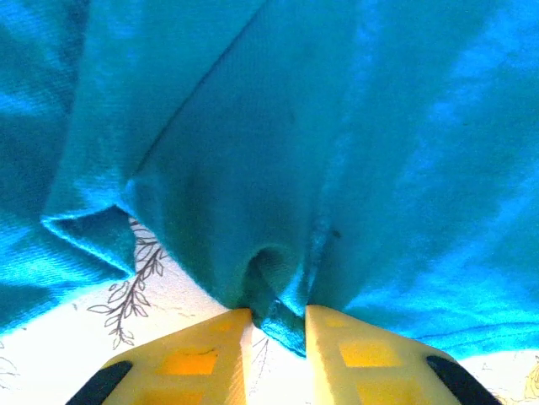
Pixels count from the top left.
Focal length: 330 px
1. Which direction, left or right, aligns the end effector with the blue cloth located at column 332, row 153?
I'd say right.
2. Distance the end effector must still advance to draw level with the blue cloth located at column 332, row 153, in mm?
Something like 12 millimeters.
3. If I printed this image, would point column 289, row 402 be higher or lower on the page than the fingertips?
In the image, point column 289, row 402 appears lower than the fingertips.
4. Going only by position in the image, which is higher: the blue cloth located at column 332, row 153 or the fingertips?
In the image, the blue cloth located at column 332, row 153 appears higher than the fingertips.
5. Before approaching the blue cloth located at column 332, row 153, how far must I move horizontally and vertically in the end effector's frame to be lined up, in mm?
You'd move 13 millimeters right and 46 millimeters up.
